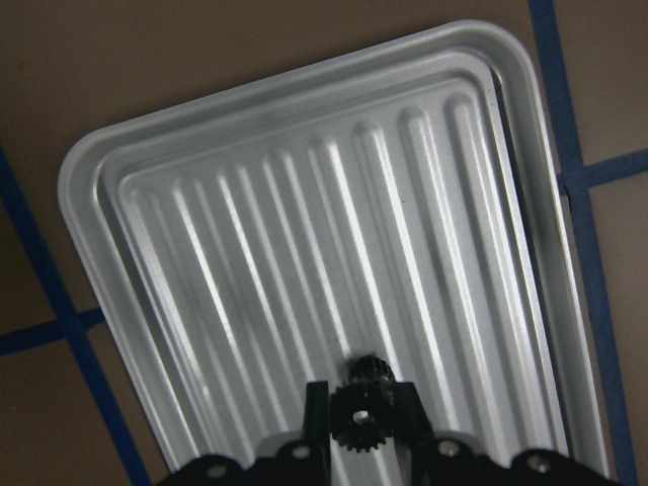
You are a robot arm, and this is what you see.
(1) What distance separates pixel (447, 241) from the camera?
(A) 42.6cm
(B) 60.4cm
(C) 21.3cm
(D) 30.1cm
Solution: (C)
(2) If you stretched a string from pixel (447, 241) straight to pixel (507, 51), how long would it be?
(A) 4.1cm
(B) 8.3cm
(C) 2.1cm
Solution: (B)
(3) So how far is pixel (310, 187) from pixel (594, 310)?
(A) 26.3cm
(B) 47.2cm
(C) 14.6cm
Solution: (C)
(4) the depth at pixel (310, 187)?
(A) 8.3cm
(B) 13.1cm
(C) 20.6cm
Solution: (C)
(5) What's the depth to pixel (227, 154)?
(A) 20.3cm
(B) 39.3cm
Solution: (A)
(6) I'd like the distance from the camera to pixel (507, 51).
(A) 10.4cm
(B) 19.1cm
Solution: (B)
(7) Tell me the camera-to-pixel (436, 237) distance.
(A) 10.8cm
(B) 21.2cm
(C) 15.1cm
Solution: (B)
